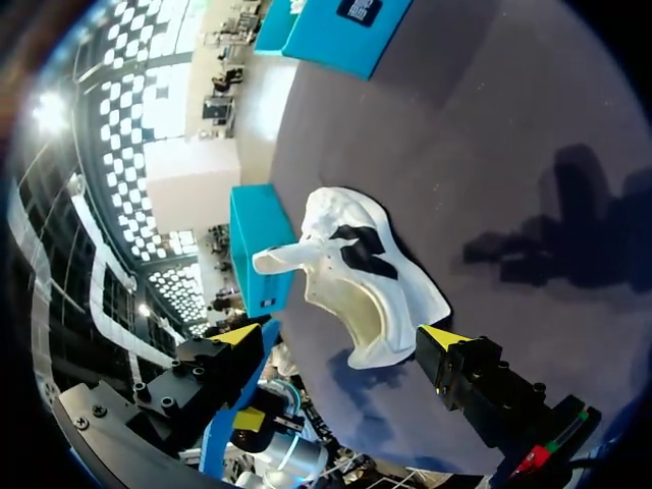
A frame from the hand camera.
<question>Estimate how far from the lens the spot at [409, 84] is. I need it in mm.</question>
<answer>around 202mm</answer>
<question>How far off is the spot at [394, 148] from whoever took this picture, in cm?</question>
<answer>around 25.0cm</answer>
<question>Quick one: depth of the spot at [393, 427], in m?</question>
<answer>around 0.339m</answer>
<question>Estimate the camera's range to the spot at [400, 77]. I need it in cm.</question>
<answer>around 20.8cm</answer>
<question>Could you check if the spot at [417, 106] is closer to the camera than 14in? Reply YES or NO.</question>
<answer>YES</answer>
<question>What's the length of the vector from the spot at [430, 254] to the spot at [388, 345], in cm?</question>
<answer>around 11.7cm</answer>
